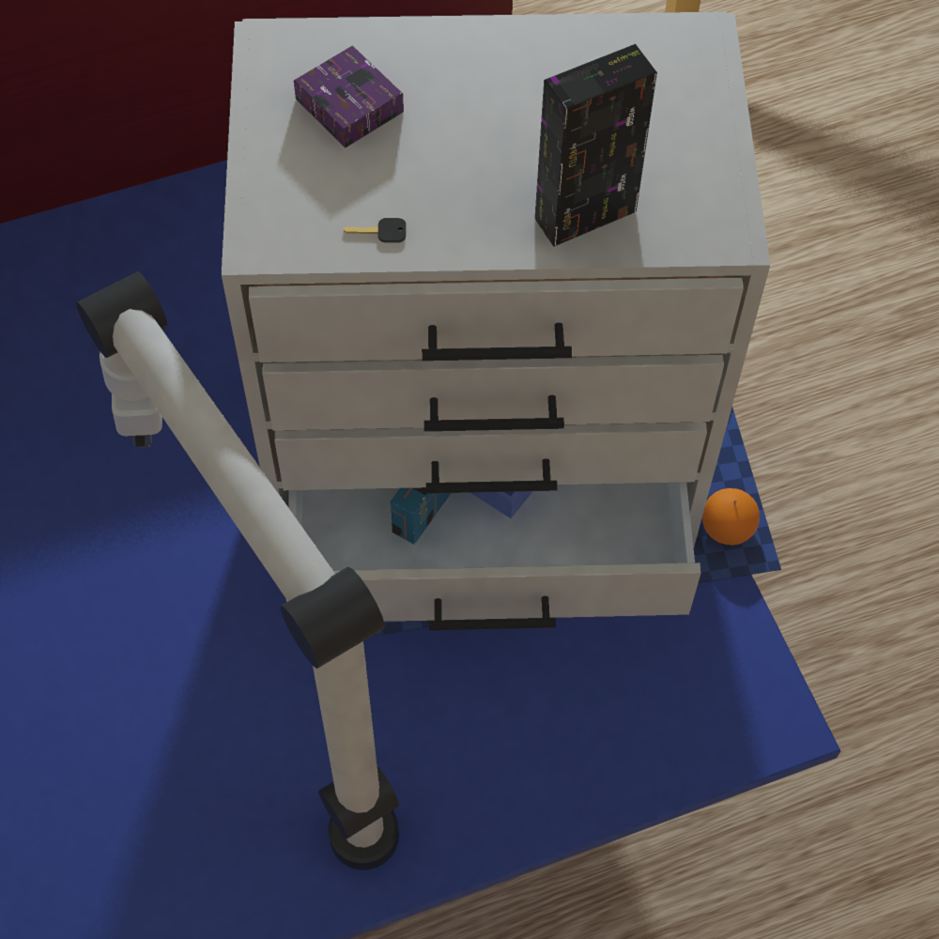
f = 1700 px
**Estimate the distance that separates point 176,283 and the key near 384,230.
[1] 0.82 metres
[2] 1.72 metres
[3] 7.51 metres
[4] 3.59 metres**
[1] 0.82 metres

**Please report the distance between the lens and the key near 384,230.
[1] 1.52 metres
[2] 2.43 metres**
[1] 1.52 metres

**Please tell me the depth of the box near 348,96 as seen from the camera.
[1] 0.43 metres
[2] 0.23 metres
[3] 0.82 metres
[4] 1.57 metres**
[4] 1.57 metres

**Point 361,827 — depth?
[1] 1.77 metres
[2] 0.91 metres
[3] 3.44 metres**
[1] 1.77 metres

**Q: distance between point 110,520 and the box near 348,96?
[1] 1.48 metres
[2] 0.75 metres**
[2] 0.75 metres

